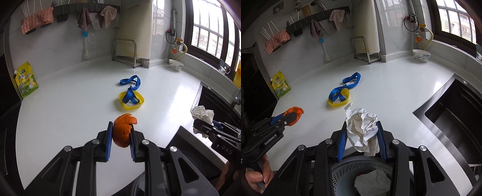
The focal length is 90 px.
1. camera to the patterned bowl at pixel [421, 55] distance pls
around 38.1 centimetres
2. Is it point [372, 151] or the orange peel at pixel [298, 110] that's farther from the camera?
the orange peel at pixel [298, 110]
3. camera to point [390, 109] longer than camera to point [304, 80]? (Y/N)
N
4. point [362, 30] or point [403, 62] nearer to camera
point [362, 30]
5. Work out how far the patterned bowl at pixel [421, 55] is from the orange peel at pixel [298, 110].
around 58.1 centimetres
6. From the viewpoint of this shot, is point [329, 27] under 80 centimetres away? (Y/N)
Y
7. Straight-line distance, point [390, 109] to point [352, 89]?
around 16.6 centimetres
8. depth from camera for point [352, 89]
around 33.7 centimetres
